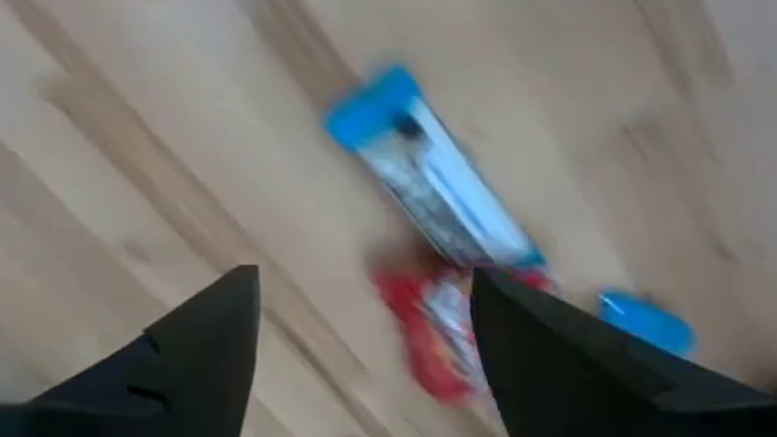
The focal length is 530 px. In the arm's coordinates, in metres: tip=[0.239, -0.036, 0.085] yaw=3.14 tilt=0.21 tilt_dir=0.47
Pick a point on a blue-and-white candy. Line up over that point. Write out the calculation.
Blue-and-white candy: pixel (438, 186)
Where the gripper would land: (403, 157)
Offset right in the image ≈ 0.013 m
Offset up in the image ≈ -0.010 m
Image right, in the arm's axes = (cos(yaw), sin(yaw)) = (cos(3.14), sin(3.14)) = (-1.000, 0.002)
Image up, in the arm's axes = (-sin(yaw), cos(yaw)) = (-0.002, -1.000)
Move = offset right × image right + offset up × image up = 0.013 × (-1.000, 0.002) + (-0.010) × (-0.002, -1.000) = (-0.013, 0.010) m
New position = tip + move = (0.239, -0.036) + (-0.013, 0.010) = (0.226, -0.026) m
Length of the move = √((-0.013)² + 0.010²) = 0.016 m
Already lined up (within 0.02 m)? 0.016 < 0.02, so yes
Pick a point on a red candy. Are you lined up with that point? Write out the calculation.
Red candy: pixel (438, 330)
Where the gripper would land: (403, 157)
Offset right in the image ≈ 0.018 m
Offset up in the image ≈ -0.070 m
Image right, in the arm's axes = (cos(yaw), sin(yaw)) = (cos(3.14), sin(3.14)) = (-1.000, 0.002)
Image up, in the arm's axes = (-sin(yaw), cos(yaw)) = (-0.002, -1.000)
Move = offset right × image right + offset up × image up = 0.018 × (-1.000, 0.002) + (-0.070) × (-0.002, -1.000) = (-0.018, 0.070) m
New position = tip + move = (0.239, -0.036) + (-0.018, 0.070) = (0.221, 0.034) m
Length of the move = √((-0.018)² + 0.070²) = 0.072 m
Lined up (within 0.02 m)? 0.072 ≥ 0.02, so no
